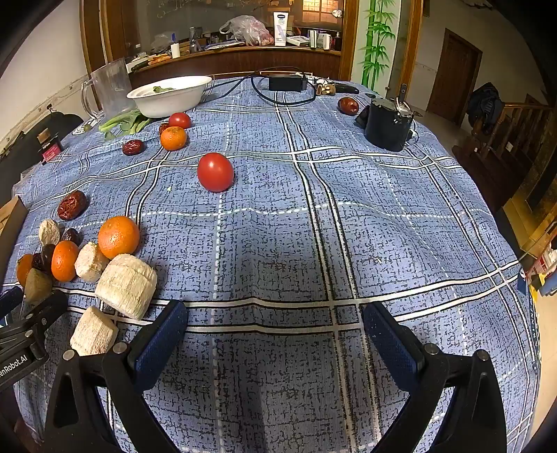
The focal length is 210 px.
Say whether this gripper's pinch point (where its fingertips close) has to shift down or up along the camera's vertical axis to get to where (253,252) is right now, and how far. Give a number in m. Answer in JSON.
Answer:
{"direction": "up", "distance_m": 0.029}

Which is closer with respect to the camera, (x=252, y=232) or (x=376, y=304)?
(x=376, y=304)

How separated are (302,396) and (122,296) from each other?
0.345ft

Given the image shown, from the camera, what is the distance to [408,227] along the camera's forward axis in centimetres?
14.8

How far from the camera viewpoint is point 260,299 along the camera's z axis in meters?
0.116

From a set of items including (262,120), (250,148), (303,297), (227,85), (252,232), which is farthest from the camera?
(227,85)

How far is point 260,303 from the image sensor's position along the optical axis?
0.377ft

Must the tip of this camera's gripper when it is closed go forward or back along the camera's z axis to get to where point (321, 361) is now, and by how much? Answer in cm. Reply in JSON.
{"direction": "back", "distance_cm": 3.2}

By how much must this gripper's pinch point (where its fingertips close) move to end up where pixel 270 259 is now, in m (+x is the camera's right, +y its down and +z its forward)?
(-0.004, -0.025, 0.003)

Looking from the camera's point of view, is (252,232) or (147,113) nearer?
(252,232)

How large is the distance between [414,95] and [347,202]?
4.567 m

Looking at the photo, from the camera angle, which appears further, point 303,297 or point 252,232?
point 252,232

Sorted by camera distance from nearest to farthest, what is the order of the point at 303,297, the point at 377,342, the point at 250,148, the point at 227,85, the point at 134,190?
the point at 377,342, the point at 303,297, the point at 134,190, the point at 250,148, the point at 227,85

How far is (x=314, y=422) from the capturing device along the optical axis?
76mm

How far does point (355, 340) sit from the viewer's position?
0.102 m

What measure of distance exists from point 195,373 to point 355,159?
0.219m

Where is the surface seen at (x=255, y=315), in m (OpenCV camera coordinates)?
(-0.011, 0.041, 0.111)

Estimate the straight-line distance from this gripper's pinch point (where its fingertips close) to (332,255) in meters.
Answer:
0.045

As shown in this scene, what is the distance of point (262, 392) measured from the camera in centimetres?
8.6

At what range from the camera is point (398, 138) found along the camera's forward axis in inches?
8.13

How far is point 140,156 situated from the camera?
0.698 ft

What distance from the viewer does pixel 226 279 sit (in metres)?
0.125

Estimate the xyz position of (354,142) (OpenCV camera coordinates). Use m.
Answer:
(0.091, -0.111, 0.214)

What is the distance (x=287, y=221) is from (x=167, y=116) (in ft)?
0.976

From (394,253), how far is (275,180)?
0.357 feet

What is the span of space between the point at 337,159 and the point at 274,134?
0.079 metres

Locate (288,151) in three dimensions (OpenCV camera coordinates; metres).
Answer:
(0.013, -0.093, 0.209)
